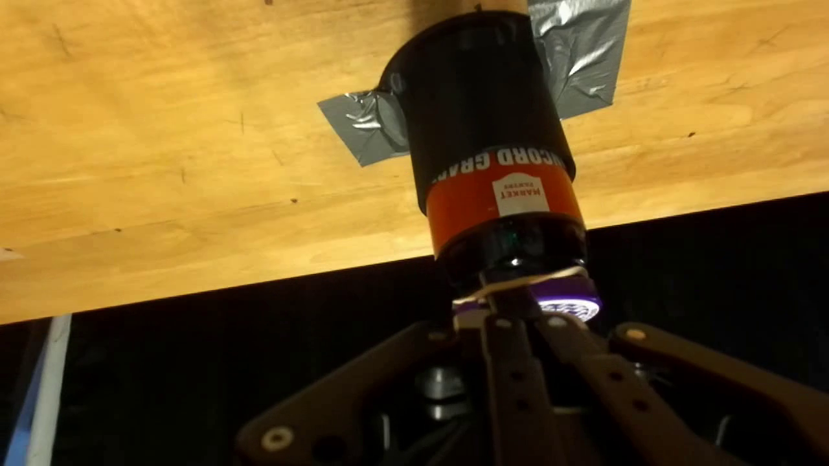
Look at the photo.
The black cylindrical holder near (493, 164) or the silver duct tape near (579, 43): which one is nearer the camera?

The black cylindrical holder.

